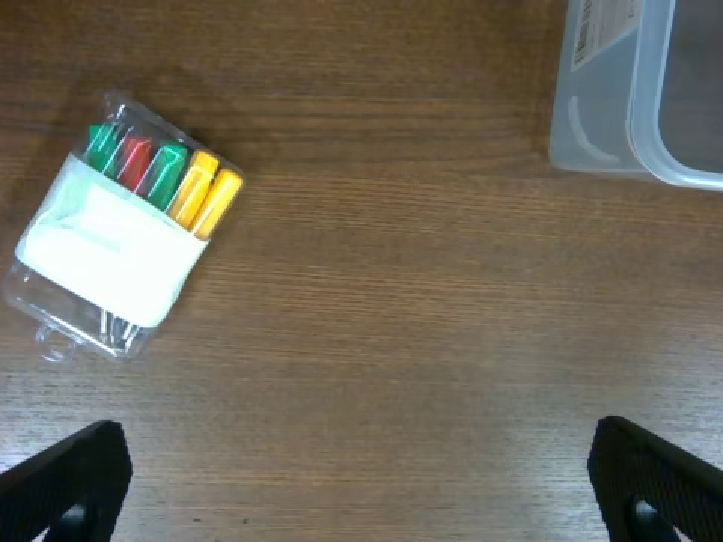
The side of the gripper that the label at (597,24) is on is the right.
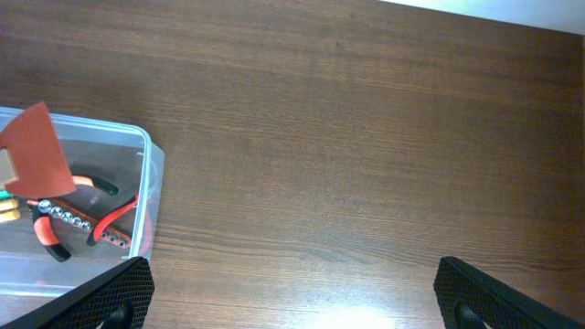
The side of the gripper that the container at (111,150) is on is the left.
